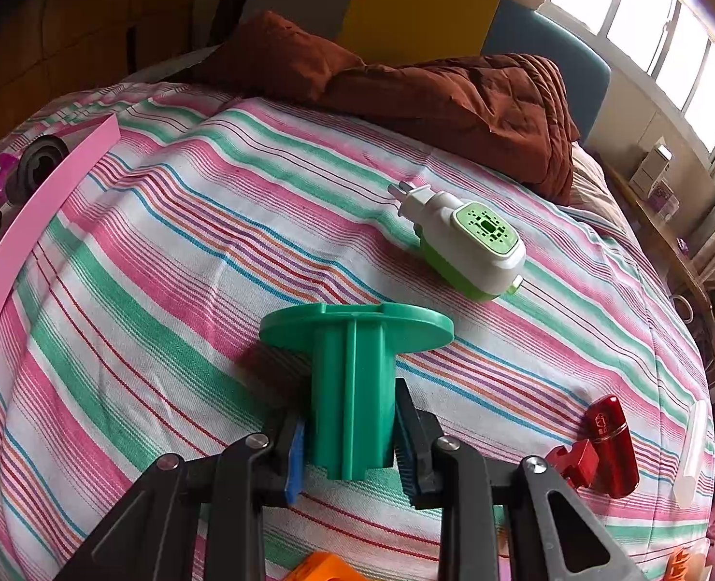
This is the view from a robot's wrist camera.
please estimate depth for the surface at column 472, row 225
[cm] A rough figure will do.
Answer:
14 cm
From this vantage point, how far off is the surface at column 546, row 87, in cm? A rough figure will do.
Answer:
29 cm
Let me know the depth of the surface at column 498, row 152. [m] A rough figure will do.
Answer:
0.27 m
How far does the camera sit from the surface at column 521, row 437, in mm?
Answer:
122 mm
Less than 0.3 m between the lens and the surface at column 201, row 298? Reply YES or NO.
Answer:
YES
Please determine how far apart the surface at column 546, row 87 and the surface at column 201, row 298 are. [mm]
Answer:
496 mm
